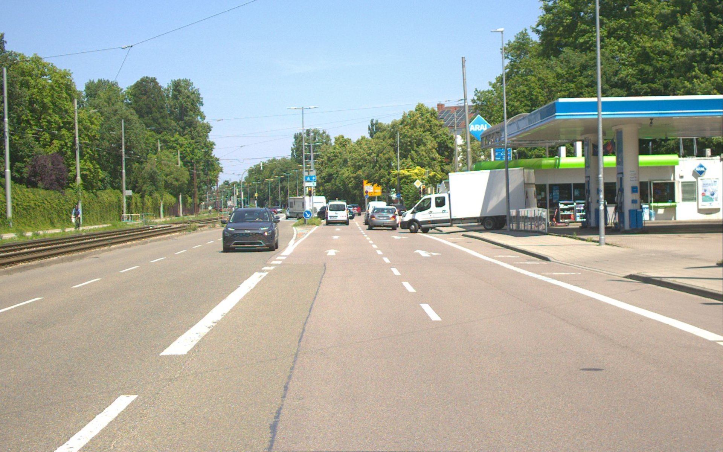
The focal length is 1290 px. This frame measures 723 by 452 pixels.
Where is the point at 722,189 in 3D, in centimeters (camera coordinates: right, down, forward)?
(2198, -193, 7811)

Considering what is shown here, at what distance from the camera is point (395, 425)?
8769mm

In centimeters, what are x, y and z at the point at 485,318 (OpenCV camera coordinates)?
(169, 129, 1721)

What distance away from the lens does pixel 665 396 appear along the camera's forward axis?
10152mm

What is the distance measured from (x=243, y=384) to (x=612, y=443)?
366cm

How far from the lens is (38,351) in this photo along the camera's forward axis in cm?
1349

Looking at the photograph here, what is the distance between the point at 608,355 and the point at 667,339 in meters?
1.99

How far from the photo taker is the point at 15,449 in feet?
25.9

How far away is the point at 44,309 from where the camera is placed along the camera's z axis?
754 inches

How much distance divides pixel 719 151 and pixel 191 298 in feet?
207

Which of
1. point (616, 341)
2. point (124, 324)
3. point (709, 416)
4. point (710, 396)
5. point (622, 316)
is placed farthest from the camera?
point (622, 316)

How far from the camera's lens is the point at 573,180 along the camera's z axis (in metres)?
78.4

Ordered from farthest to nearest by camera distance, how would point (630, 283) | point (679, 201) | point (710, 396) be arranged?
point (679, 201) > point (630, 283) > point (710, 396)

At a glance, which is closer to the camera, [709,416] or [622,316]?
[709,416]

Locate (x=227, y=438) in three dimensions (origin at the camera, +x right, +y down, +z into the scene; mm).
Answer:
(-840, 1373, 8229)

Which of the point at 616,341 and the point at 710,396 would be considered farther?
the point at 616,341

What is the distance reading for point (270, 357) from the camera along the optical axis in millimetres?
12731

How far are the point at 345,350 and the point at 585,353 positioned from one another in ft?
8.00

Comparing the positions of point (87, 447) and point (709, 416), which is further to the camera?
point (709, 416)

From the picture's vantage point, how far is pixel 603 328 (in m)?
15.9

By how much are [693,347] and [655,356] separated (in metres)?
1.21

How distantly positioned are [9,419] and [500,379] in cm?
424

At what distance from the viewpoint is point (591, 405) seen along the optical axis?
977cm
